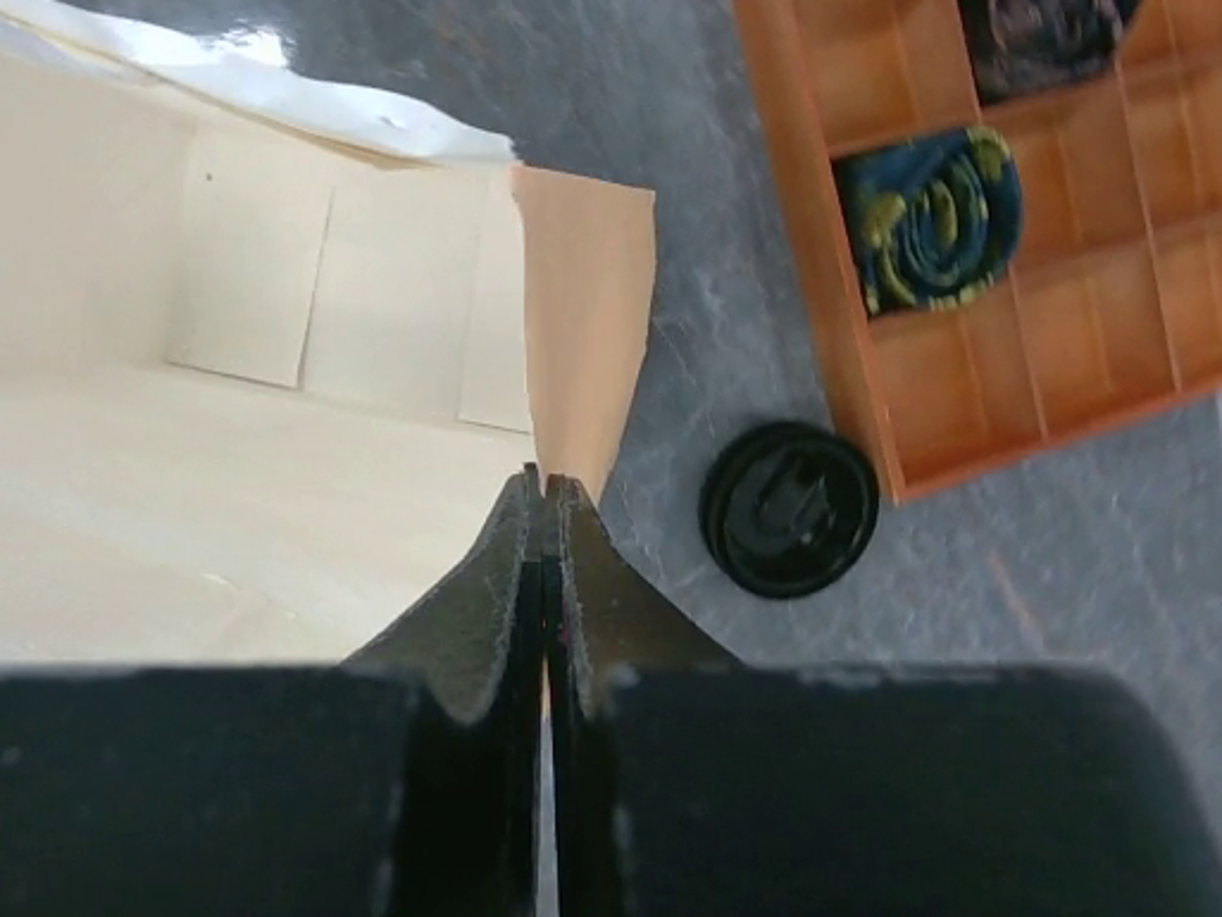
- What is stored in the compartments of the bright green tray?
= The tray is orange rather than green, and it holds rolled fabric items.
- Grasp planning: width of the loose black lid at pixel x=789, y=508 (inches)? Leave out the unit.
= 3.5
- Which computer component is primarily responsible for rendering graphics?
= The graphics processing unit (GPU)
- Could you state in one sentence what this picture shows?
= The picture shows a dark gripper above a grey surface with an open cream-coloured container, a round black lid-like object and an orange compartmented tray.
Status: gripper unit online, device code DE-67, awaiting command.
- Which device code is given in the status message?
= DE-67
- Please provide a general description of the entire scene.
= A dark gripper with its tips close together is seen from above a grey, marbled surface. On the left is an open, cream-coloured container resembling a paper bag or box, and on the right is an orange tray divided into compartments, some of which hold rolled fabric. A round black object resembling a lid lies beside the tray.
